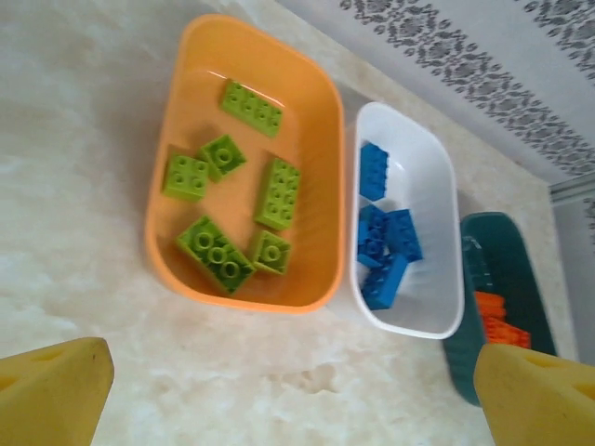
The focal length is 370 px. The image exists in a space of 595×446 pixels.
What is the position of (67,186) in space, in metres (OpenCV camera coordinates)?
(-0.167, -0.030, 0.270)

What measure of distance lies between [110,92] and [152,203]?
0.14 m

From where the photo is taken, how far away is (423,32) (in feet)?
1.58

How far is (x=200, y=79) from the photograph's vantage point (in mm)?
349

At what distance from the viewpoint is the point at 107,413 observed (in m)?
0.25

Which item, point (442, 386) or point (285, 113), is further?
point (442, 386)

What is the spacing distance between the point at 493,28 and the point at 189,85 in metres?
0.40

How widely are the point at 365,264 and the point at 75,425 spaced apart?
13.67 inches

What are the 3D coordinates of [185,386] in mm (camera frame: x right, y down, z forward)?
(-82, 123, 280)

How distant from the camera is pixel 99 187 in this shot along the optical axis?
0.926 ft

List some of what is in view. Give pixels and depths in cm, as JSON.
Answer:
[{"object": "orange tub", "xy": [316, 139], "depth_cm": 38.0}]

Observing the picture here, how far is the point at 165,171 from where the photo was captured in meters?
0.30

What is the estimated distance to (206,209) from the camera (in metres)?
0.33

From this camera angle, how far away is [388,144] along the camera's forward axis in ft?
1.52

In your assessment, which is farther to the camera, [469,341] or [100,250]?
[469,341]

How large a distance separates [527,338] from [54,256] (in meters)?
0.55

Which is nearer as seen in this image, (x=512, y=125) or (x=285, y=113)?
(x=285, y=113)

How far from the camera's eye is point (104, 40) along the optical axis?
314 millimetres
